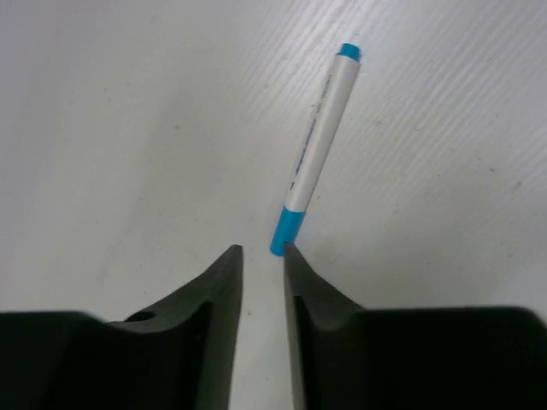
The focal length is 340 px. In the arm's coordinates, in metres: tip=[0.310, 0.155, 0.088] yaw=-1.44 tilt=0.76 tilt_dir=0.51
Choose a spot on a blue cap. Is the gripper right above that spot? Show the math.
Blue cap: at (291, 219)
Spot straight below the gripper: (297, 223)
Error right in the picture ≈ -0.004 m
Error up in the picture ≈ 0.002 m
Picture right, in the arm's axes = (cos(yaw), sin(yaw)) = (cos(-1.44), sin(-1.44)) = (0.130, -0.991)
Picture up, in the arm's axes = (-sin(yaw), cos(yaw)) = (0.991, 0.130)
Move = error right × picture right + error up × picture up = -0.004 × (0.130, -0.991) + 0.002 × (0.991, 0.130) = (0.001, 0.004) m
Goal = tip + move = (0.310, 0.155) + (0.001, 0.004) = (0.311, 0.159) m
Length of the move = √(0.001² + 0.004²) = 0.004 m
Lined up (within 0.02 m)? 0.004 < 0.02, so yes
